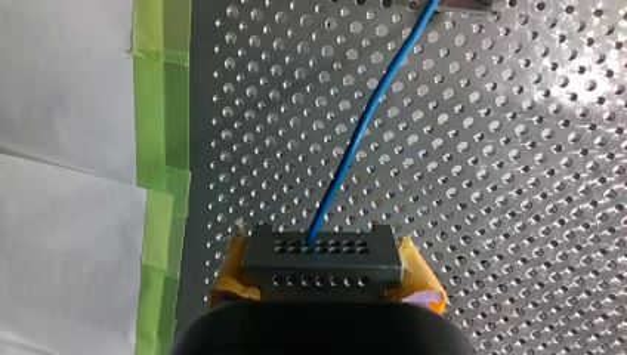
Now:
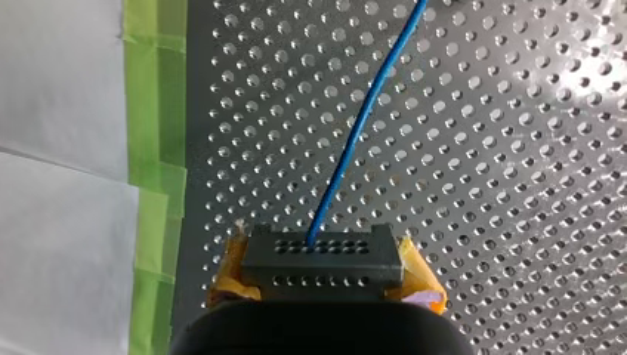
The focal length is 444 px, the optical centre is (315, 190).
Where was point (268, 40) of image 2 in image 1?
[264, 56]
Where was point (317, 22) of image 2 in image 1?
[308, 40]
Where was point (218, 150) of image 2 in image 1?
[219, 154]
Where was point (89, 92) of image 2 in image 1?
[100, 102]
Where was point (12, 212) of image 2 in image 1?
[27, 212]
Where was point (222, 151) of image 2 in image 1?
[223, 156]
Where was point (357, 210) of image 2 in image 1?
[346, 209]
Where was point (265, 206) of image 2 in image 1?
[262, 206]
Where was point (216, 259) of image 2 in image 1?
[218, 255]
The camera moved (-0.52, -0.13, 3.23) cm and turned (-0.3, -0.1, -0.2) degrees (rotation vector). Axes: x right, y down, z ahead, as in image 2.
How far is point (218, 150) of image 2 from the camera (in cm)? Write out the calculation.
Same point in image 1: (219, 154)
Lens distortion: small
Corrected for the turn = (219, 154) rotated by (0.3, 0.1, 0.2) degrees = (220, 151)
Parallax in x = 220 − 218 = 2 px, too small to triangulate
Depth by eye ≈ 36.1 cm
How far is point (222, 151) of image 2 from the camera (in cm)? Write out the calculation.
Same point in image 1: (223, 156)
Lens distortion: small
Corrected for the turn = (223, 156) rotated by (0.3, 0.1, 0.2) degrees = (224, 153)
Parallax in x = 224 − 222 = 2 px, too small to triangulate
Depth by eye ≈ 36.3 cm
